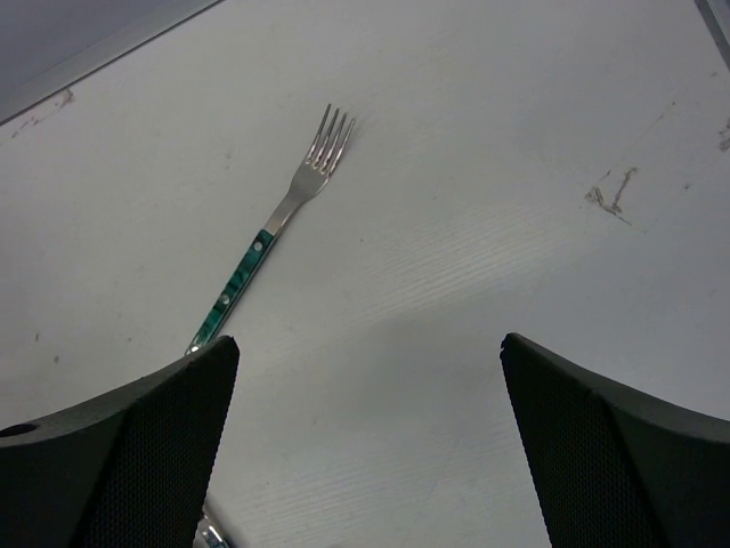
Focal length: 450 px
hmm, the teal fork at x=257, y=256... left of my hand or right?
Left
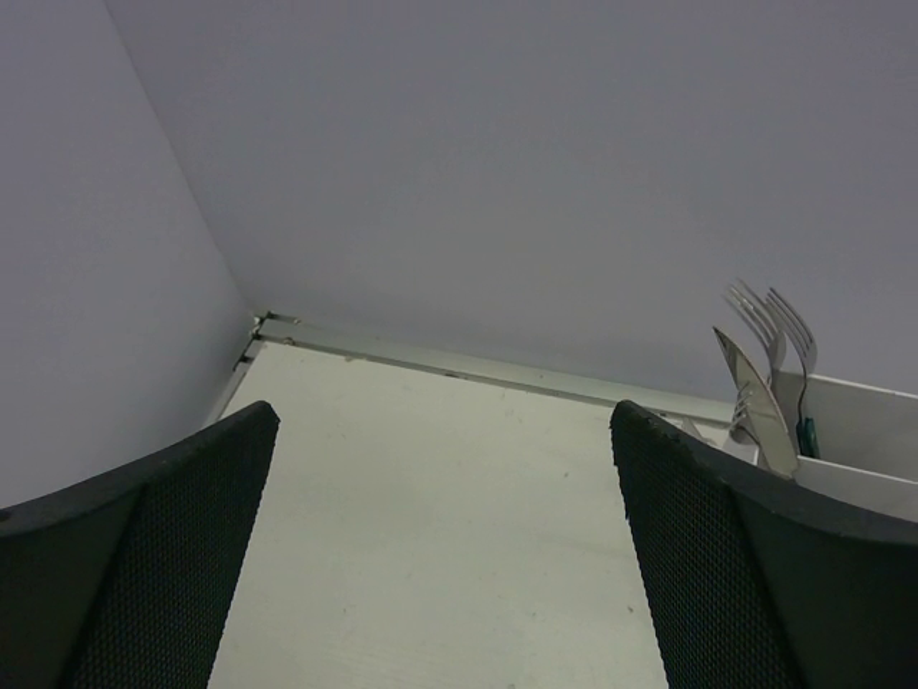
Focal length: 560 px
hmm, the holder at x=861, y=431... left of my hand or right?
Right
